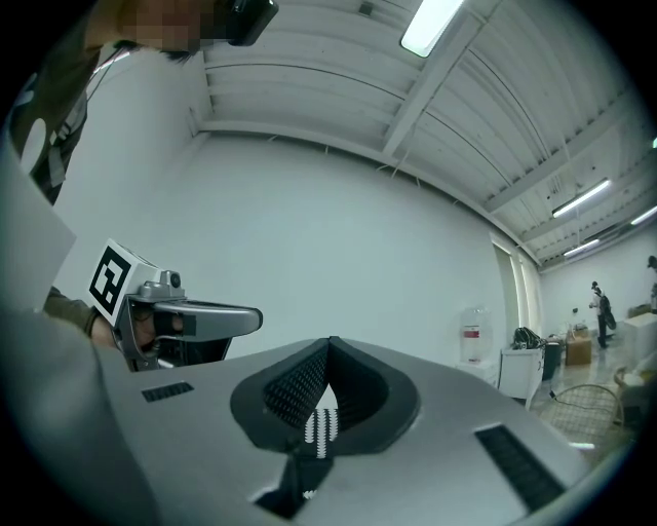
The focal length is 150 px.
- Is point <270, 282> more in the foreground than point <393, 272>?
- yes
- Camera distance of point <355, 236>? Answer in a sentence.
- In this image, the depth of point <355, 236> is roughly 111.5 cm.
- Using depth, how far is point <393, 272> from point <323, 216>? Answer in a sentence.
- As the crow flies, point <393, 272> to point <323, 216> is 66.2 cm.
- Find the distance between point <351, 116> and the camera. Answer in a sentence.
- Seen from the camera, point <351, 116> lies at a depth of 109.9 cm.
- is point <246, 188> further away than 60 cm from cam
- yes
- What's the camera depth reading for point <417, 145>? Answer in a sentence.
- Along the camera's viewing axis, point <417, 145> is 125.3 cm out.
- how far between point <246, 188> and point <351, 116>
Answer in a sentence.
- The real-world distance between point <246, 188> and point <351, 116> is approximately 112.2 cm.
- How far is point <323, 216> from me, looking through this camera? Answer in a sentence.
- The distance from the camera to point <323, 216> is 110.2 cm.
